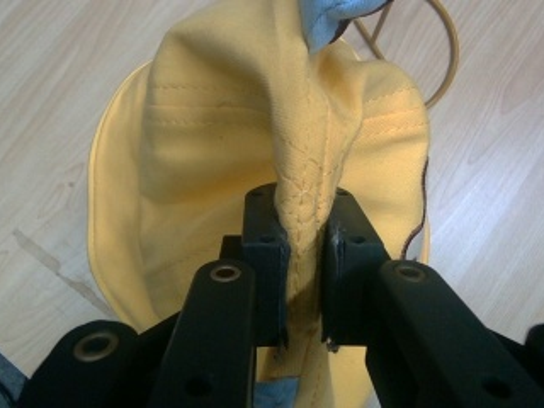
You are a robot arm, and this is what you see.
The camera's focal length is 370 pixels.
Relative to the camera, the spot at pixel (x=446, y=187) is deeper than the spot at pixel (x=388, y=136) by 0.193 m.
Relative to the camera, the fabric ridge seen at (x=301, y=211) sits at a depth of 0.088 m.
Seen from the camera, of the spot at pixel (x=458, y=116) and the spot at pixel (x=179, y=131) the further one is the spot at pixel (x=458, y=116).
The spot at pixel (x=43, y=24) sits 0.356 m from the camera.
